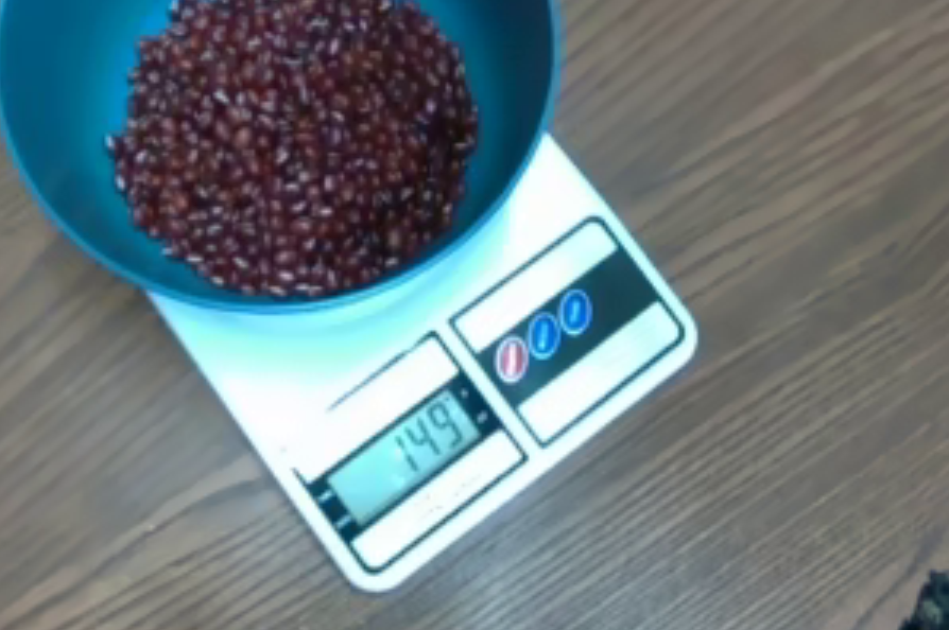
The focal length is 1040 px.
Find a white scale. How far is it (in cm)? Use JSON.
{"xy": [412, 399], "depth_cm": 35.9}
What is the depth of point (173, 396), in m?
0.378
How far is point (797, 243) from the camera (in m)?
0.395
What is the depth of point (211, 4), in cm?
36.8
